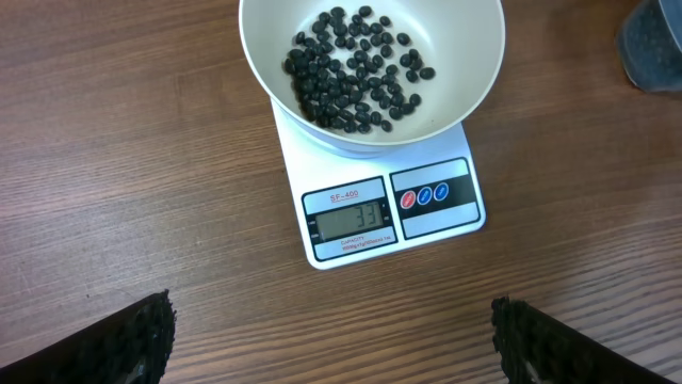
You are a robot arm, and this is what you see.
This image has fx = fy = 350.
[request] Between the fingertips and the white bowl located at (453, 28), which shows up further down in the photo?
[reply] In the photo, the fingertips appear further down.
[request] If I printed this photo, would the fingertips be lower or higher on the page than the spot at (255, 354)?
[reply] In the photo, the fingertips appear higher than the spot at (255, 354).
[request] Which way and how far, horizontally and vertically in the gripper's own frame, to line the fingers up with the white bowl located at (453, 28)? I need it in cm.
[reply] Shift 8.4 centimetres right and 6.9 centimetres up.
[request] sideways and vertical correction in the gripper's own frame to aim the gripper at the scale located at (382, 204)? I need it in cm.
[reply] You'd move 3.3 centimetres right and 5.9 centimetres down.
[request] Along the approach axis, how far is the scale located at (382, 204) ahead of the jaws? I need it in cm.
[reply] Approx. 17.5 centimetres.
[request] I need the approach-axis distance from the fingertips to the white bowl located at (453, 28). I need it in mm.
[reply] 217 millimetres along the approach axis.
